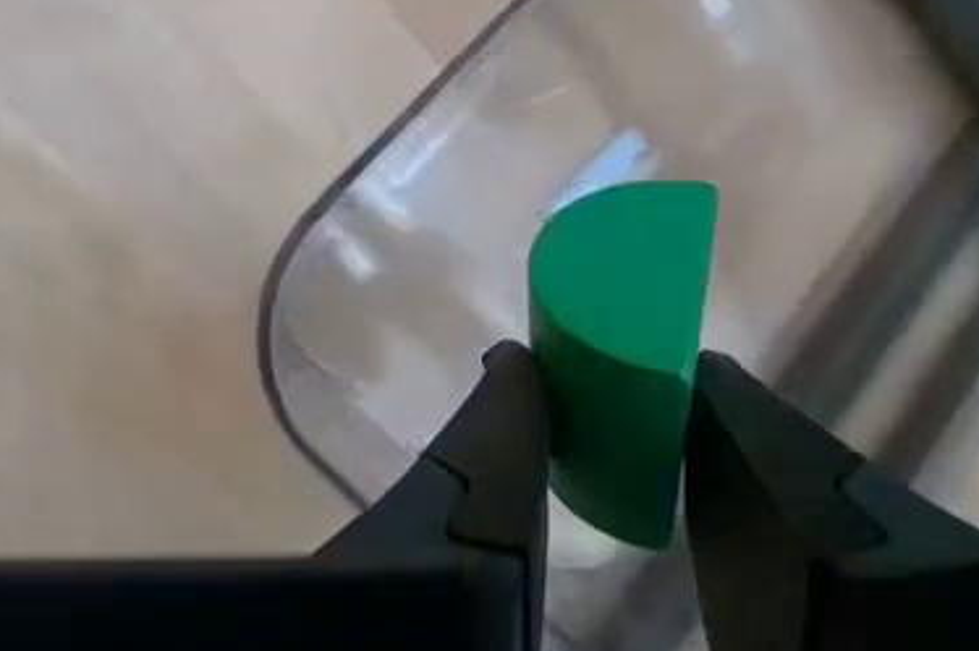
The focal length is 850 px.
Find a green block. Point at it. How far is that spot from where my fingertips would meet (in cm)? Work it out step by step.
Where the fingertips would meet: pixel (624, 380), depth ≈ 10.9 cm
Green block: pixel (621, 249), depth ≈ 11.0 cm
Forward = object depth − fingertip depth = 11.0 − 10.9 = 0.1 cm
Right of the fingertips ≈ 0.0 cm
Down from the fingertips ≈ -1.7 cm
Total distance = √(forward² + right² + down²) = √(0.1² + 0.0² + (-1.7)²) = 1.7 cm
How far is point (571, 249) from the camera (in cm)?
11.1
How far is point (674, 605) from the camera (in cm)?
27.9
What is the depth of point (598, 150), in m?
0.280
